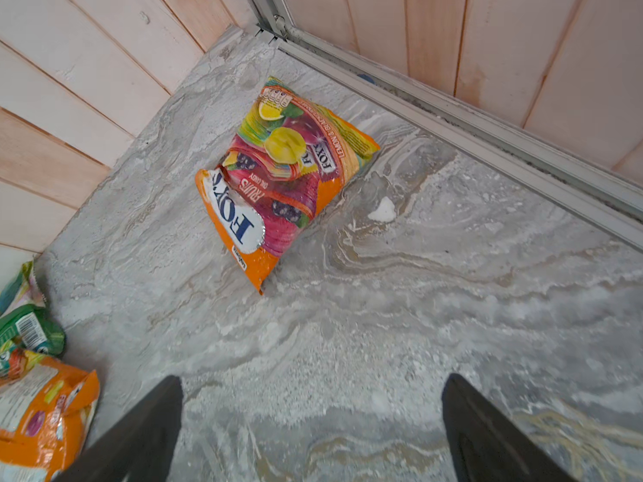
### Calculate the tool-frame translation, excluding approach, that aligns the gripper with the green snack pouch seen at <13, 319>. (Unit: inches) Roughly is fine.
13 in to the left, 5 in down

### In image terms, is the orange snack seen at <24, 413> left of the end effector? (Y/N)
Y

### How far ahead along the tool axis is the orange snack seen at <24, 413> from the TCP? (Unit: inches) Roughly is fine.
approximately 4 in

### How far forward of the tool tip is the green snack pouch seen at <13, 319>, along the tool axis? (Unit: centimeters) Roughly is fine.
approximately 18 cm

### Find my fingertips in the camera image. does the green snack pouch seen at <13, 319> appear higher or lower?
higher

